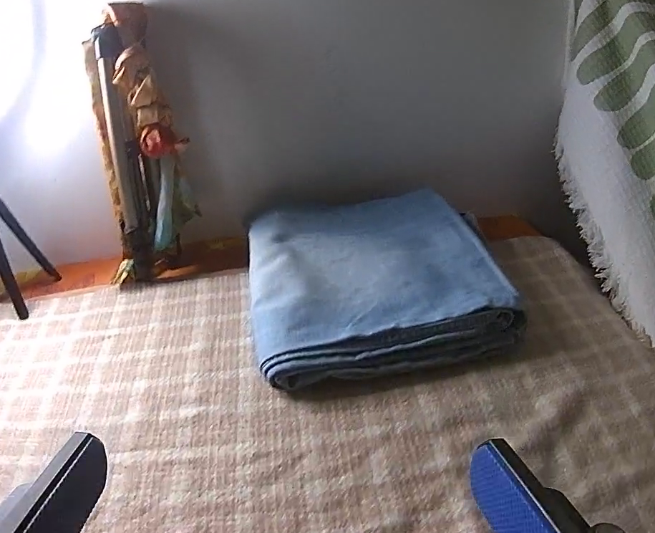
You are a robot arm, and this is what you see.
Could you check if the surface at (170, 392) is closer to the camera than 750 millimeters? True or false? true
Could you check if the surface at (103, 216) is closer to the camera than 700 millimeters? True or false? true
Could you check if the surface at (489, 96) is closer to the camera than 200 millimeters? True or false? false
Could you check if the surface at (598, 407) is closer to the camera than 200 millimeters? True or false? false
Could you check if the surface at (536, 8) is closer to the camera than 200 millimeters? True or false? false
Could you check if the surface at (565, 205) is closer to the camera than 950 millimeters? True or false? true
